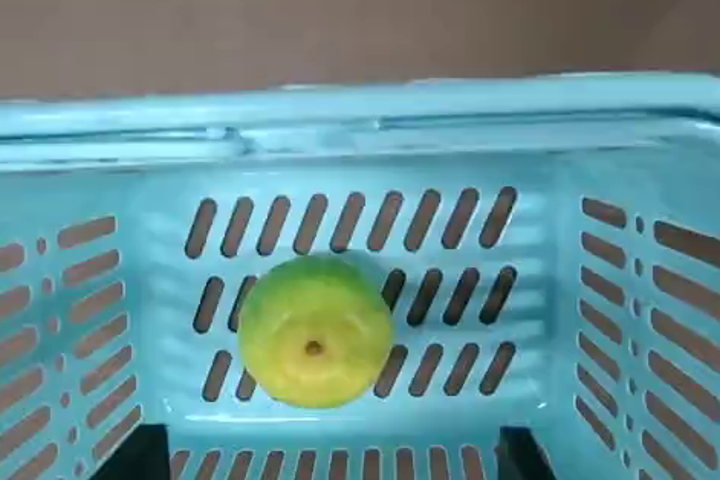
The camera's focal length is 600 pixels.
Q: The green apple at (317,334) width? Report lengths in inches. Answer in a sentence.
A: The real width of the green apple at (317,334) is roughly 3.1 in.
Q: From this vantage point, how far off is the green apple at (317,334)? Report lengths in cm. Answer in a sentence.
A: The green apple at (317,334) sits 29.4 cm from the camera.
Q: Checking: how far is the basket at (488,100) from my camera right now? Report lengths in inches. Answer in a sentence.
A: The distance between the lens and the basket at (488,100) is 6.2 in.
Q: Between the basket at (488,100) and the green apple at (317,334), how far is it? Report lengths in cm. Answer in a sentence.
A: The straight-line distance between the green apple at (317,334) and the basket at (488,100) is 17.0 cm.
